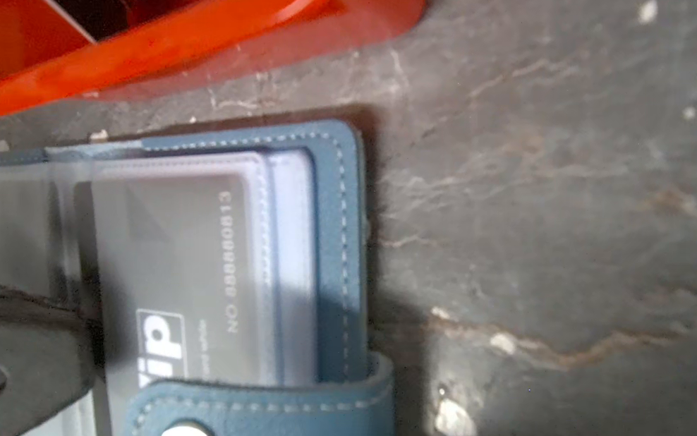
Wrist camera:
The surface at (264, 264) and the card holder at pixel (342, 243) are 1.6 centimeters apart.
Measured from the camera, the farther of the surface at (264, 264) and the surface at (609, 137) is the surface at (264, 264).
The card holder at pixel (342, 243) sits 8.7 centimeters from the camera.
The surface at (128, 346) and the surface at (249, 191) differ in depth, and the closer of them is the surface at (249, 191).
In terms of distance to the camera, between the surface at (14, 419) and the surface at (390, 430) the larger belongs to the surface at (14, 419).
